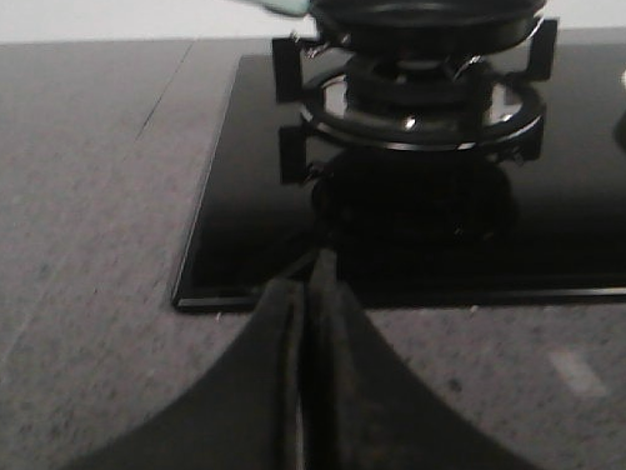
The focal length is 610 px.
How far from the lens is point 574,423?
0.211 metres

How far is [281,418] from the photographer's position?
0.075m

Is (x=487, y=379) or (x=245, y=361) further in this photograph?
(x=487, y=379)

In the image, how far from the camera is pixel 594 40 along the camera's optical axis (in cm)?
65.5

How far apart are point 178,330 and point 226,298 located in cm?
2.5

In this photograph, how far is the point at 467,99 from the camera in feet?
1.283

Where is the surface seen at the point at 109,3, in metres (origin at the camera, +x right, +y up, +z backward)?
(-0.229, 0.260, -0.674)

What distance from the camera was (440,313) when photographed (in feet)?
0.856

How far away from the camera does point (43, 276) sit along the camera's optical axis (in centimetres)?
29.1

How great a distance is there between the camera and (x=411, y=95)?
0.406m

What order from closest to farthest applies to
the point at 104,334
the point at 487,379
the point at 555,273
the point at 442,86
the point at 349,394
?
the point at 349,394 → the point at 487,379 → the point at 104,334 → the point at 555,273 → the point at 442,86

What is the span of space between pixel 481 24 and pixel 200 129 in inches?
8.35

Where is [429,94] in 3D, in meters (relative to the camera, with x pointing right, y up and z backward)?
(0.078, 0.094, -0.404)

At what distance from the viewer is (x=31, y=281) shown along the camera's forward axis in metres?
0.288

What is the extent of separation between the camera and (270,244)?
0.998 feet

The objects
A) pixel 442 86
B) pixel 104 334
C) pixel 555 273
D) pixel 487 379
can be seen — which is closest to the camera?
pixel 487 379

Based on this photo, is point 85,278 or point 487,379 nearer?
point 487,379

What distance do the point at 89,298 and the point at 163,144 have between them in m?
0.176

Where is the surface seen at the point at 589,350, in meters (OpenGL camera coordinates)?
(0.106, -0.044, -0.241)

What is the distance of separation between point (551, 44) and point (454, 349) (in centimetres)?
31.5

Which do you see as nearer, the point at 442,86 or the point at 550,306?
the point at 550,306

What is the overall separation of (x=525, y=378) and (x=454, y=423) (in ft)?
0.554

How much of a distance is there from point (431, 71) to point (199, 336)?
249 mm
